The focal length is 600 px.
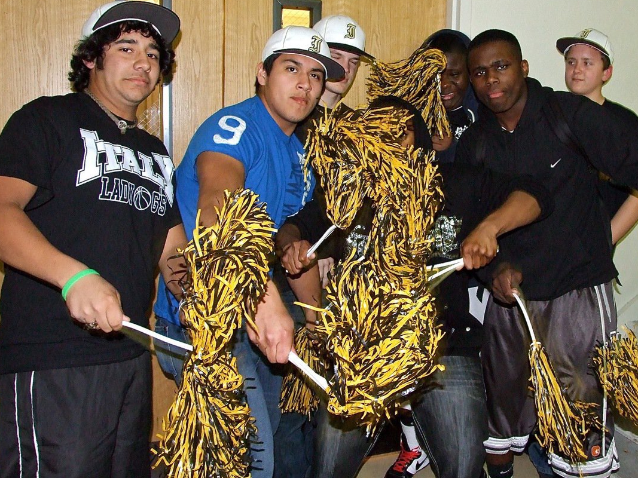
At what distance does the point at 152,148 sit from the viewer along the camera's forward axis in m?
1.72

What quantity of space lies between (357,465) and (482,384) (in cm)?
47

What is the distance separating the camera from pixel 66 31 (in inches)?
103

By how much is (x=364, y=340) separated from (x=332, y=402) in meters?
0.15

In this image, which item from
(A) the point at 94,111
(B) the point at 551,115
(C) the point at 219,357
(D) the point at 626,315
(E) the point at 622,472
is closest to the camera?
(C) the point at 219,357

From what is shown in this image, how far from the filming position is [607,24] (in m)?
3.08

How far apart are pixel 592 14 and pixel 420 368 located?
100 inches

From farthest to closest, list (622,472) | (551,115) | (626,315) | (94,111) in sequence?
(626,315) > (622,472) > (551,115) > (94,111)

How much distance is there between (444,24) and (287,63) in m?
1.54

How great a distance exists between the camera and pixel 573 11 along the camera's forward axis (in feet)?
9.89

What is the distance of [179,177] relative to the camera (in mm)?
1817

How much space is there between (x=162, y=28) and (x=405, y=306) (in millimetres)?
1099

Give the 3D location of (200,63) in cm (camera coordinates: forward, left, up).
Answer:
(280, 55, 82)

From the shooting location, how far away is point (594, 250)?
2.04 meters

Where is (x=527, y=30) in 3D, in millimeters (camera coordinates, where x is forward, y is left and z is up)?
(2970, -1044, 1045)

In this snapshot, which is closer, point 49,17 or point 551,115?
point 551,115

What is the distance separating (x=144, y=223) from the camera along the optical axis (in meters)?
1.61

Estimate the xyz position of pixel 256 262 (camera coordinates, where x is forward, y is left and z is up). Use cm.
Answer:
(131, 14, -5)

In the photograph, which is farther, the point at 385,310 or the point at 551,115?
the point at 551,115

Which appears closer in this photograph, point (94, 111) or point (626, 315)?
point (94, 111)

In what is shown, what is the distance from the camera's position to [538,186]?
1872 millimetres

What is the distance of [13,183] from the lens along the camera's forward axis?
4.52 ft

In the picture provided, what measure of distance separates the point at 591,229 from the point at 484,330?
1.67 ft
